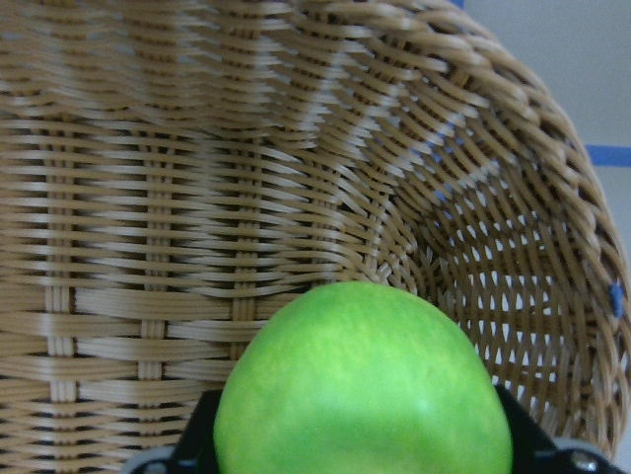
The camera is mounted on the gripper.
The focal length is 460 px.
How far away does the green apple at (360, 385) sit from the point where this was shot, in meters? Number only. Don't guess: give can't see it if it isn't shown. 0.114
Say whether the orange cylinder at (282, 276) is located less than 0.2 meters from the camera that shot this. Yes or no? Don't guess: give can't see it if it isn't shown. can't see it
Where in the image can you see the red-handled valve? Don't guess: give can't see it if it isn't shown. can't see it
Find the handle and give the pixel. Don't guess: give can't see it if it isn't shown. can't see it
